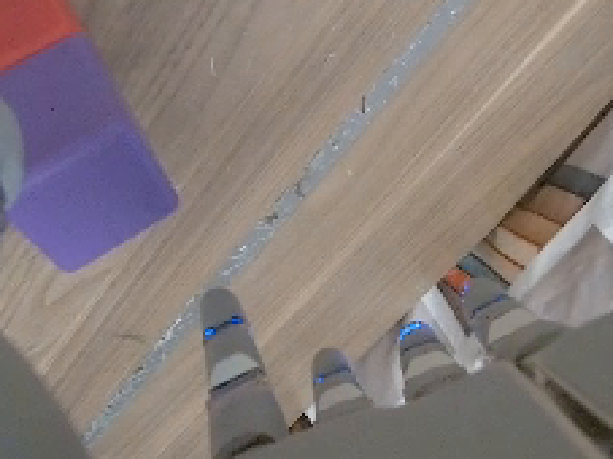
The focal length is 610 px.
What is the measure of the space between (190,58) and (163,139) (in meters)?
0.040

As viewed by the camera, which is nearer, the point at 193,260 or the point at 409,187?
the point at 193,260

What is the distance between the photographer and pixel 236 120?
0.297 meters

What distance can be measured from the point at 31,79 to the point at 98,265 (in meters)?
0.161

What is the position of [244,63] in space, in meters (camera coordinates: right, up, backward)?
(-0.027, 0.067, -0.276)

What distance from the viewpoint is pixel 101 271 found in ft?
1.059

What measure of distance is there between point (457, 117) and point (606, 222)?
6.73 inches

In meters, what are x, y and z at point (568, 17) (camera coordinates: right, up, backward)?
(0.163, 0.120, -0.378)

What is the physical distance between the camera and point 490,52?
0.363 metres

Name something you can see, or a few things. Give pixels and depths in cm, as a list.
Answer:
- blocks (52, 109): 16.4 cm

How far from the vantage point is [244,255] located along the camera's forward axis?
1.240 ft

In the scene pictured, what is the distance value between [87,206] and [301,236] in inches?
9.11

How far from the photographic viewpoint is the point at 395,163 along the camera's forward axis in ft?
1.289

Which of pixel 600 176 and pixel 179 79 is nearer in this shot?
pixel 179 79

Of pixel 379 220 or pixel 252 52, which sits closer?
pixel 252 52

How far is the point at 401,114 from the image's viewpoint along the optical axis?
1.183ft

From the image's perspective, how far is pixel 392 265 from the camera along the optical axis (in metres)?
0.497

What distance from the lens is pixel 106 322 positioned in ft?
1.164
